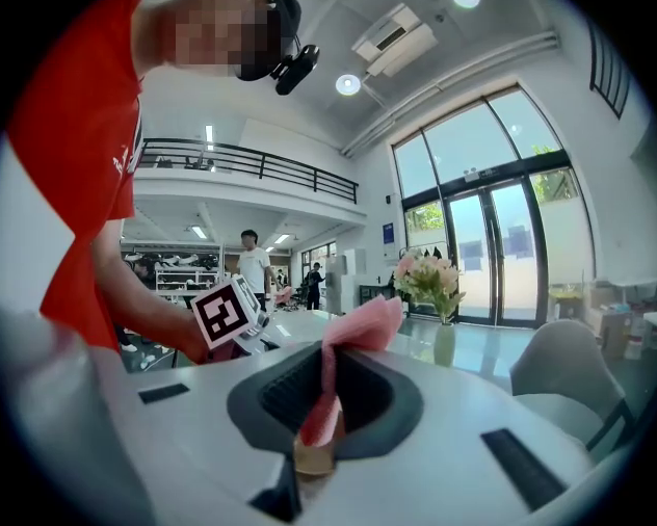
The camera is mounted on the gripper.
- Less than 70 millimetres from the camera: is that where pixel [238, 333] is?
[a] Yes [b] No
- b
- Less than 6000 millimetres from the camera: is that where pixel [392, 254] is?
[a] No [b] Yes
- b
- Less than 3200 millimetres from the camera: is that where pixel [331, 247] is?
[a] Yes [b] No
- b
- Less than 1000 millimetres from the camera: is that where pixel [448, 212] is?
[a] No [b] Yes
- a
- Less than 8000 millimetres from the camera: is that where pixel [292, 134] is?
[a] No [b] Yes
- b
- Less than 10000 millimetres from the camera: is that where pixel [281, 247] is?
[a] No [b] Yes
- b
